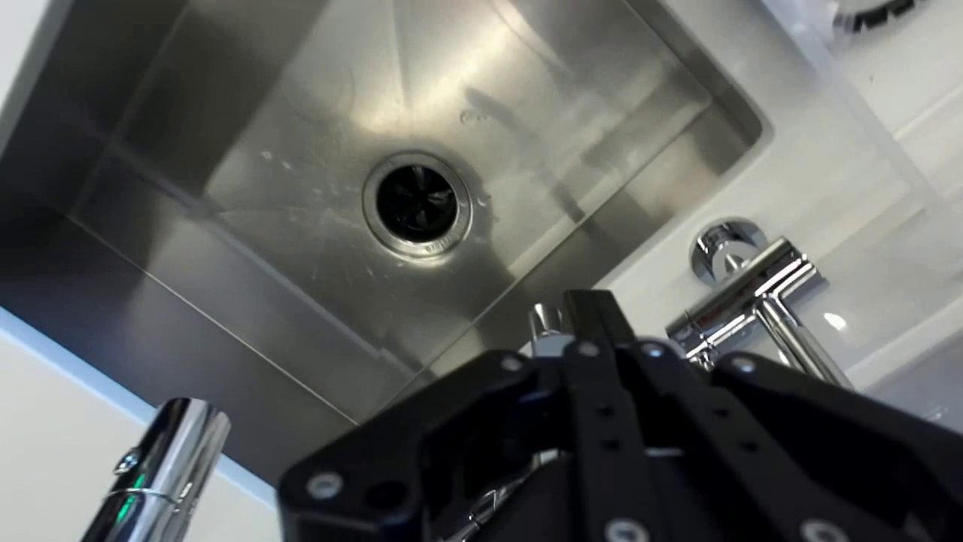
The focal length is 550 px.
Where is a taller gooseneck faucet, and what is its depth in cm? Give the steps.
Position in the image: (162, 466)
Edges: (120, 460), (199, 497)
Size in pixels = √((199 - 120)² + (497 - 460)²) = 87 px
Physical size ≈ 3.0 cm
Distance = focal length · physical size / size in pixels = 550 · 3.0 / 87 = 19.0 cm
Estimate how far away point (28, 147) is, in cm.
47.8
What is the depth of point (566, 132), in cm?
54.3
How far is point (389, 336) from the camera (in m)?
0.67
